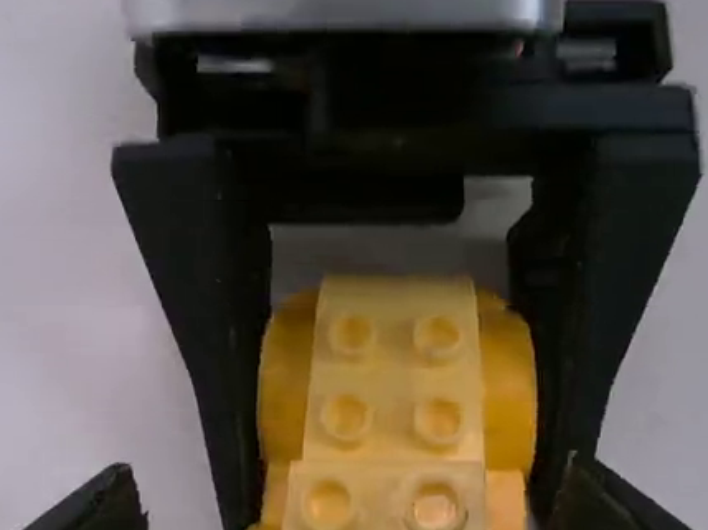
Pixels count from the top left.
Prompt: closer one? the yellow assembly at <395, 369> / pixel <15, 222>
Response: The yellow assembly at <395, 369>

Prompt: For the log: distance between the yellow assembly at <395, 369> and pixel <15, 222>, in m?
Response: 0.145 m

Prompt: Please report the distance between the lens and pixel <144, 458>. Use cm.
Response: 15.8 cm

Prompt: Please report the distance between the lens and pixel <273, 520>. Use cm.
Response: 11.7 cm

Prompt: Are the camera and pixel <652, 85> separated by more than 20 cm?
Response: No

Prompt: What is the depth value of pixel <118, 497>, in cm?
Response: 8.5 cm

